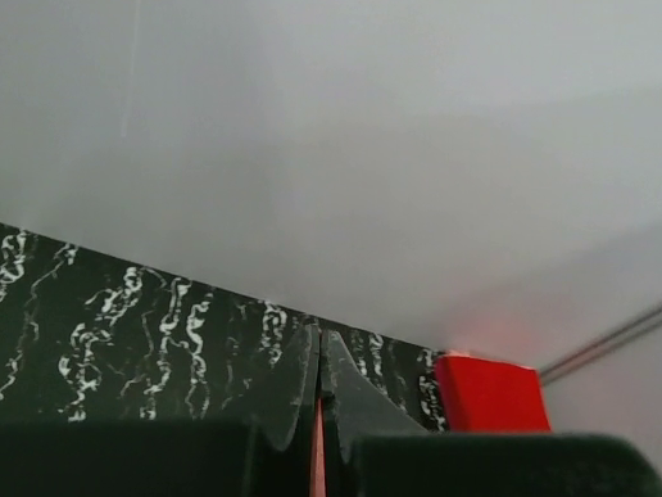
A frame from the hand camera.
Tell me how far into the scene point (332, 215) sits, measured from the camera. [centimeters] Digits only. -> 71.2
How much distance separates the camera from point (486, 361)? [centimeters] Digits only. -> 99.4
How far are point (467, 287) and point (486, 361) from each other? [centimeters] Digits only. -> 22.4
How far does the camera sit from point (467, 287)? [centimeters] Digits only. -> 85.9
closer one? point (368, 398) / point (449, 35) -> point (368, 398)
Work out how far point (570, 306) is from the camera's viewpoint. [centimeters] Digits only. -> 91.8
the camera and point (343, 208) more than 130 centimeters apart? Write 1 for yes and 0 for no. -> 0
